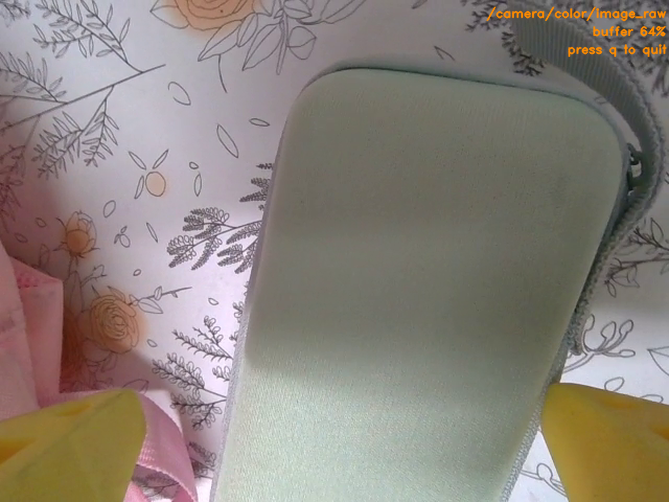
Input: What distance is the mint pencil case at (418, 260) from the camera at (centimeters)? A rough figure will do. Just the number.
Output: 9
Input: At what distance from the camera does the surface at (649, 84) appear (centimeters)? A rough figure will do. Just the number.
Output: 10
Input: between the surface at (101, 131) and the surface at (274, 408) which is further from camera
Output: surface at (101, 131)
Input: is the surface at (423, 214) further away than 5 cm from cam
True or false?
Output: True
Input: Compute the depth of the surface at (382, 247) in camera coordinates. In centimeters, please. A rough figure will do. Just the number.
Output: 9
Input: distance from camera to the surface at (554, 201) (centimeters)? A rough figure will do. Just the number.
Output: 8
